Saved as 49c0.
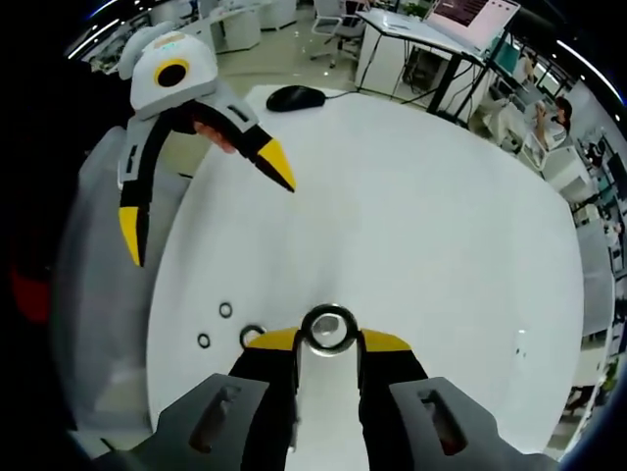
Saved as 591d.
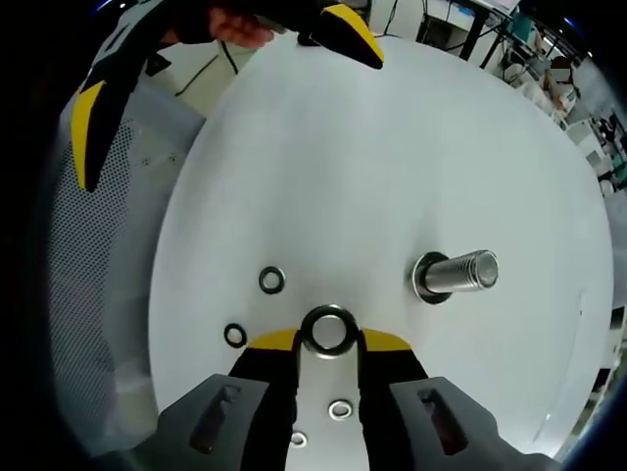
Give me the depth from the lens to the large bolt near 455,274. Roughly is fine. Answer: 0.09 m.
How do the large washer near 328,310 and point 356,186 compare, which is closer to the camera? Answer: The large washer near 328,310.
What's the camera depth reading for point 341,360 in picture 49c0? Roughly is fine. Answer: 0.20 m.
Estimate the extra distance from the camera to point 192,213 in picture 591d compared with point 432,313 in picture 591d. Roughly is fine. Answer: 0.03 m.
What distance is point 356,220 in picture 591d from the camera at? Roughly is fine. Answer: 0.15 m.
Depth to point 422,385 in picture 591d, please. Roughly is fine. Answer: 0.05 m.
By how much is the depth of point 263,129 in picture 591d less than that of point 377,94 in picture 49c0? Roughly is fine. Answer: 1.33 m.
